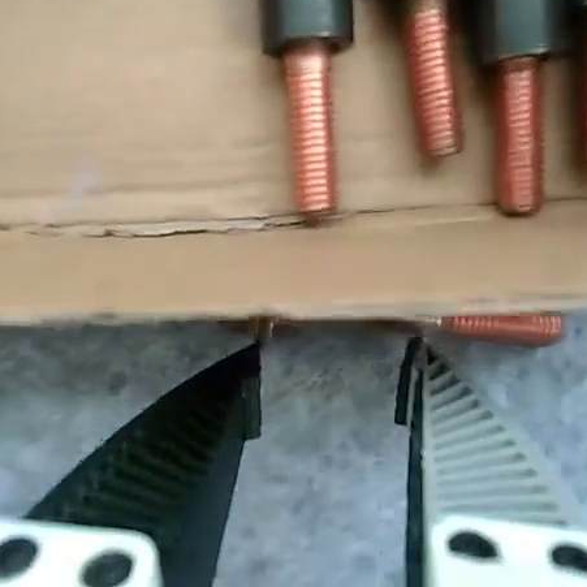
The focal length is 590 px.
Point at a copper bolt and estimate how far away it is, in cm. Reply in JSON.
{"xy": [519, 132], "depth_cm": 11.4}
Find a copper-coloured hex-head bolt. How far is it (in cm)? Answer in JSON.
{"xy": [434, 86], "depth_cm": 11.2}
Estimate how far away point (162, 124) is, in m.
0.119
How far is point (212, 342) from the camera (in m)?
0.126
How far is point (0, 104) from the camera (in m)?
0.117
